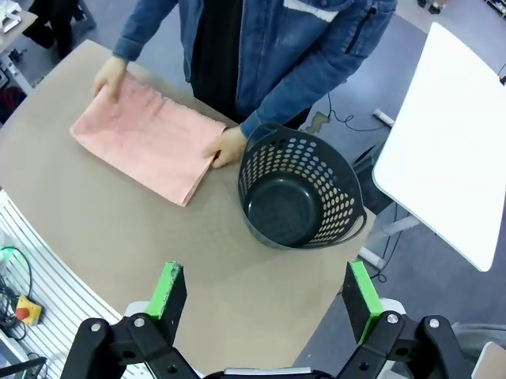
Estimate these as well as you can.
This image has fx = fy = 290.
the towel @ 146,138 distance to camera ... 0.733 m
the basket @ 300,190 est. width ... 0.259 m
